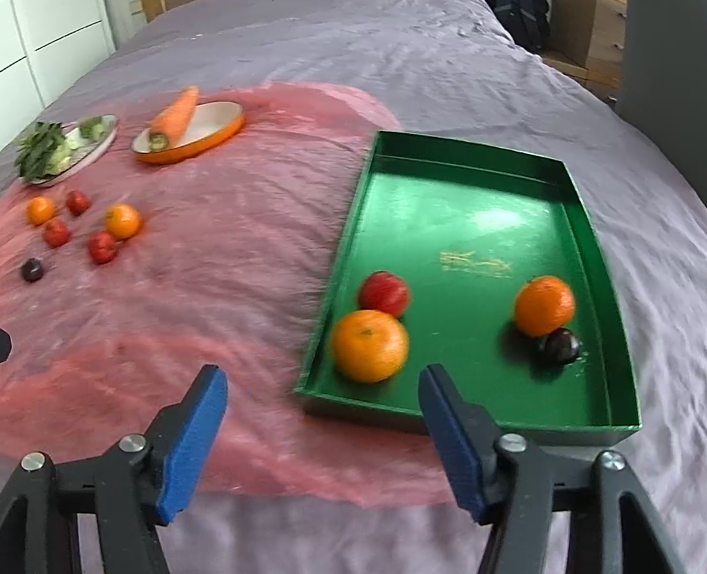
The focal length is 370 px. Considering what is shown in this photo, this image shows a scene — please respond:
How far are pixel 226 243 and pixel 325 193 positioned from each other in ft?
0.346

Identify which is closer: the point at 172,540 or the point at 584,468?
the point at 584,468

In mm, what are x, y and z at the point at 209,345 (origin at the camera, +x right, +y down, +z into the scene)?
(-95, 40, 229)

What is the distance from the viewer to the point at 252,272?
0.897 feet

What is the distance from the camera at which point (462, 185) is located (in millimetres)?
359

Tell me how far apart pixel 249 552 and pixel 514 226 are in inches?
12.99

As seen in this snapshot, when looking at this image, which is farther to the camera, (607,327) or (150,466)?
(607,327)

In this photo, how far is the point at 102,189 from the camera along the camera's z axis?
38.1 cm

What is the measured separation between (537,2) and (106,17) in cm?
211.3

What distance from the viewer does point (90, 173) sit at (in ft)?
1.367

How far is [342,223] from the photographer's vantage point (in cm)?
31.4

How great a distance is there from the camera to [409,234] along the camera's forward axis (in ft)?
1.020

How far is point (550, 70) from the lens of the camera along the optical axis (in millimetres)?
650

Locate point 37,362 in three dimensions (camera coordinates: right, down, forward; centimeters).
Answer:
(-25.8, 6.6, 21.4)

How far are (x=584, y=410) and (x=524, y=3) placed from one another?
168.3 centimetres

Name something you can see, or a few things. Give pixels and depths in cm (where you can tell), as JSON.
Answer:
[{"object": "dark plum", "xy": [559, 345], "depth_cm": 21.7}, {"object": "red fruit", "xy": [382, 293], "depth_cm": 23.9}, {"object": "grey chair", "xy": [691, 72]}, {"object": "green tray", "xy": [470, 227], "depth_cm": 31.8}]

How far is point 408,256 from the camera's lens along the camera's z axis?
0.963 feet

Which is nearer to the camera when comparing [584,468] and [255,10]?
[584,468]
